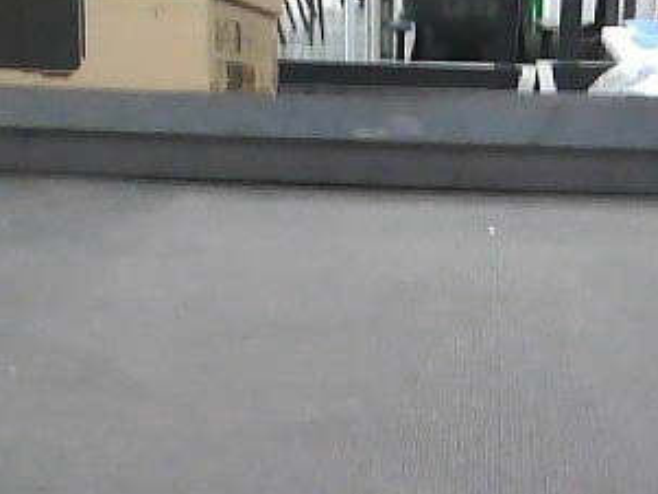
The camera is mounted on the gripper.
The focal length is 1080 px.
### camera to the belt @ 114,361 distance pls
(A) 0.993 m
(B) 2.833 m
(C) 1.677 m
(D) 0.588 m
D

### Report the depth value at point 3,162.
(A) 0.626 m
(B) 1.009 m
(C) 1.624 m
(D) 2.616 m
B

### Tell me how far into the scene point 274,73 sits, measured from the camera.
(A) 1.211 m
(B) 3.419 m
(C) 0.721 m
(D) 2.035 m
A

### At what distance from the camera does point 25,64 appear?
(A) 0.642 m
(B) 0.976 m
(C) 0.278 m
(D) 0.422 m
B

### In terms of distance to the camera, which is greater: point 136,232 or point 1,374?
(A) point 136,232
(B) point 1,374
A

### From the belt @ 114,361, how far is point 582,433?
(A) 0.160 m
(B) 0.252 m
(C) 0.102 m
B

